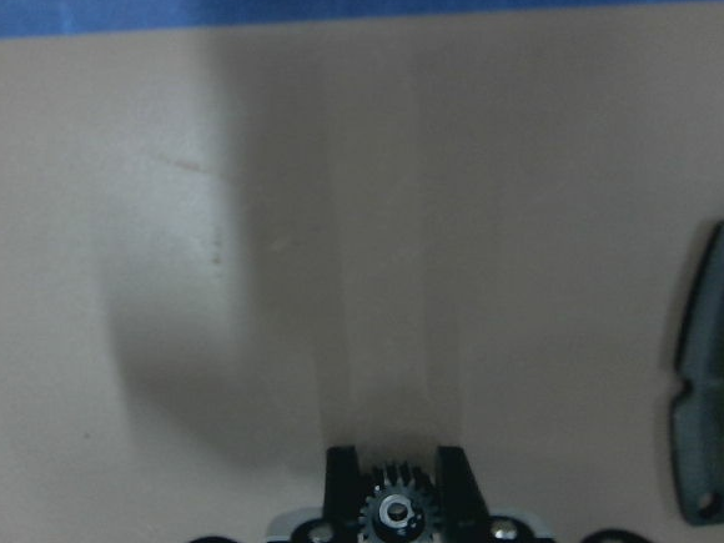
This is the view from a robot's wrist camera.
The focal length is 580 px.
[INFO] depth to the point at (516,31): 13 centimeters.
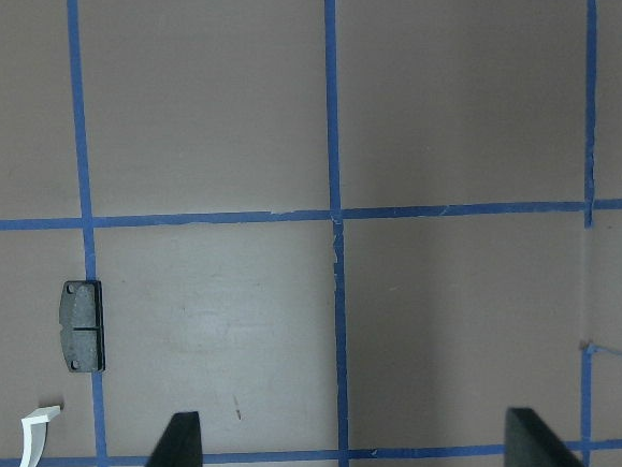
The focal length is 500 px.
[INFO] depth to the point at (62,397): 49 centimeters.
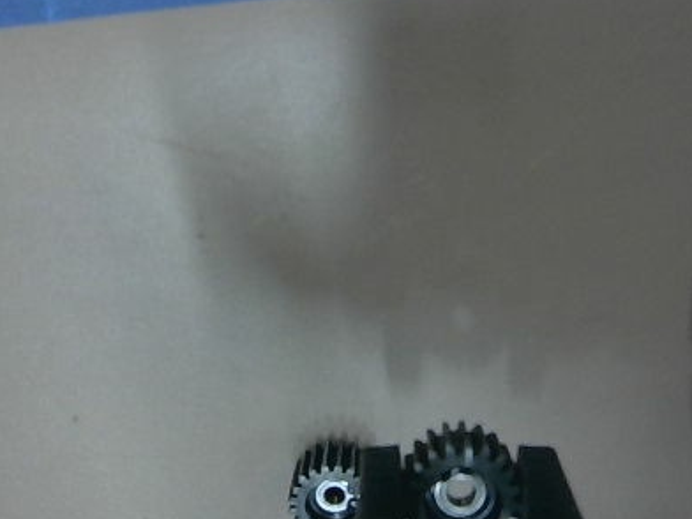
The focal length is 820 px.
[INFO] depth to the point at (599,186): 18 centimeters.
